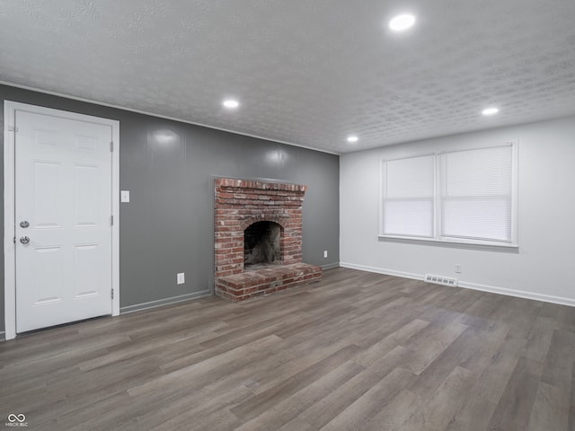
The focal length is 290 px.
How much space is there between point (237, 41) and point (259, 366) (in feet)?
7.67

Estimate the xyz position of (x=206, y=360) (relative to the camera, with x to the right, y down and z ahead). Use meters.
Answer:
(-0.64, 1.14, 2.29)

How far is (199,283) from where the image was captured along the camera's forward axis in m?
3.94

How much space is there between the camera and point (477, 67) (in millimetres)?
2322

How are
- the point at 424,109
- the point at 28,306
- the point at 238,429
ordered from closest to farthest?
the point at 238,429
the point at 28,306
the point at 424,109

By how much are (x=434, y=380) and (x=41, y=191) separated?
3762 millimetres

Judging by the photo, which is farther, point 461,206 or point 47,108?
point 461,206

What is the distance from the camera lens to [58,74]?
2451 millimetres

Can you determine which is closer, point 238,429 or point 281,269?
point 238,429

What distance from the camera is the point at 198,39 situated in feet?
6.33

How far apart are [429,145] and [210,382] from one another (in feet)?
15.0

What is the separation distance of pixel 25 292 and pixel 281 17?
10.7ft

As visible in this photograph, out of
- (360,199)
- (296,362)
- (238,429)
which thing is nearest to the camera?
(238,429)

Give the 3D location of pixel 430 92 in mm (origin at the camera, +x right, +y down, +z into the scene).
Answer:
(1393, -1201, 2822)

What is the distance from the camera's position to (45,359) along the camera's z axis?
231cm

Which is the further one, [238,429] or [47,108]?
[47,108]

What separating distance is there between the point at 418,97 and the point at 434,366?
97.6 inches

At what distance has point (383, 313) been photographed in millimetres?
3305

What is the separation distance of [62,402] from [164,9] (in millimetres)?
2436

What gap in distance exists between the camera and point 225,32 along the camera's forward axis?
186cm

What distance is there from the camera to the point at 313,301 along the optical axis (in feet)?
12.3

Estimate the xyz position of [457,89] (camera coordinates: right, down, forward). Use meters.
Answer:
(1.61, -1.19, 2.75)

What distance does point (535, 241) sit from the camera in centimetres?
380
